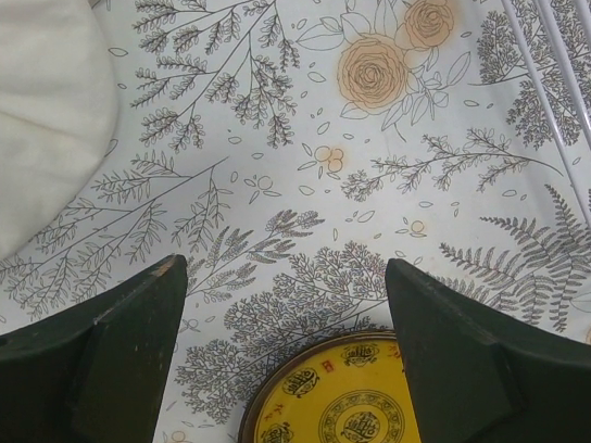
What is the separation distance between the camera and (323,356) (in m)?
0.253

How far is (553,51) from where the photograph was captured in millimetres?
238

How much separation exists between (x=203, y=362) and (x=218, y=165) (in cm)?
12.4

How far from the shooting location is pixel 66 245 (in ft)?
0.804

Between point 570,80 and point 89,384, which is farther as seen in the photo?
point 570,80

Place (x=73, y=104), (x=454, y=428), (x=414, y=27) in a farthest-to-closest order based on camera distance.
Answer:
(x=414, y=27)
(x=73, y=104)
(x=454, y=428)

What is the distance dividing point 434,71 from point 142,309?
0.203 meters

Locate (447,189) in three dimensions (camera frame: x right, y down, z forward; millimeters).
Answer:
(89, -19, 252)

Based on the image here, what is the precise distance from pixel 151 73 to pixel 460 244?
0.204 metres

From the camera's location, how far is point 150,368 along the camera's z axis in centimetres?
11.4

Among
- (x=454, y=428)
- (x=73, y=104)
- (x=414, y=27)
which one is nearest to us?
(x=454, y=428)

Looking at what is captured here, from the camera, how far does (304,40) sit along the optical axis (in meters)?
0.228

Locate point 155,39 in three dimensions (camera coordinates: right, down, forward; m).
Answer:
(-0.074, -0.097, 0.223)

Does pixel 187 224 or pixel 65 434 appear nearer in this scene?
pixel 65 434

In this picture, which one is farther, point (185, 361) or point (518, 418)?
point (185, 361)

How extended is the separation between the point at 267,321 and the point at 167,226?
84 millimetres

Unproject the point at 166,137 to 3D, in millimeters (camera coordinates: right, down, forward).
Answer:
(-72, -47, 235)

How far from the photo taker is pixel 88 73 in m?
0.198

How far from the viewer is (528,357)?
0.065 meters

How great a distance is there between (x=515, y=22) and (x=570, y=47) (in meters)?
0.037

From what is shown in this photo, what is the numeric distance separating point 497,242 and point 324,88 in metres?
0.141

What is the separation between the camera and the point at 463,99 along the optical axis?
0.790ft

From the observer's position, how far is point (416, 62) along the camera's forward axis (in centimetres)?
23.4
